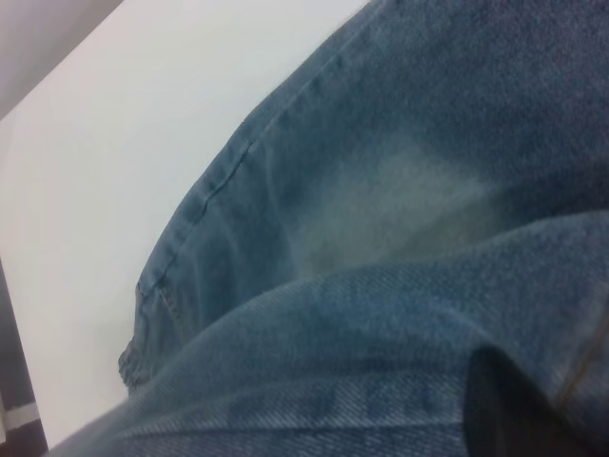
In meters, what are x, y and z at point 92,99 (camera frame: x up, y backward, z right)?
(0.120, -0.522, -0.185)

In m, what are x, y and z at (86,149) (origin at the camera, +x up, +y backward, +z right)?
(0.078, -0.544, -0.199)

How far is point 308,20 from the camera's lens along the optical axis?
0.321 m

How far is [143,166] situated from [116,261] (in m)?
0.107

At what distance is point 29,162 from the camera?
0.649m

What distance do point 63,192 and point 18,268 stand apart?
0.193 meters

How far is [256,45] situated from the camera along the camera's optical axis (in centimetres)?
35.6

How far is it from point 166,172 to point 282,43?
0.160 metres

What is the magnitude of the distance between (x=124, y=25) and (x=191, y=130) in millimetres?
123

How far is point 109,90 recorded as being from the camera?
1.634ft

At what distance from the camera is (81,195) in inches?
22.30

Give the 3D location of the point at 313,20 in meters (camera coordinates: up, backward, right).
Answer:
(0.117, -0.319, 0.008)

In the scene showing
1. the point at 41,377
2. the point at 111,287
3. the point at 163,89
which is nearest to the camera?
the point at 163,89

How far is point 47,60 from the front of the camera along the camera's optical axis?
64.3cm

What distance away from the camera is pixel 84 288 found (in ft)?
1.950

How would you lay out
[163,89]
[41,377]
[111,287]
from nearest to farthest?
[163,89]
[111,287]
[41,377]

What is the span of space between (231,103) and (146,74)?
10.9cm

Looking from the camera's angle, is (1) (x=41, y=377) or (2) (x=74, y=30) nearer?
(2) (x=74, y=30)

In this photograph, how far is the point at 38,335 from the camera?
28.33 inches

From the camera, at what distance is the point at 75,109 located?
0.549m

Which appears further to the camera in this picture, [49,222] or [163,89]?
[49,222]

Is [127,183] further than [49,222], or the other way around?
[49,222]

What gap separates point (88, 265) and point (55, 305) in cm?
11.7
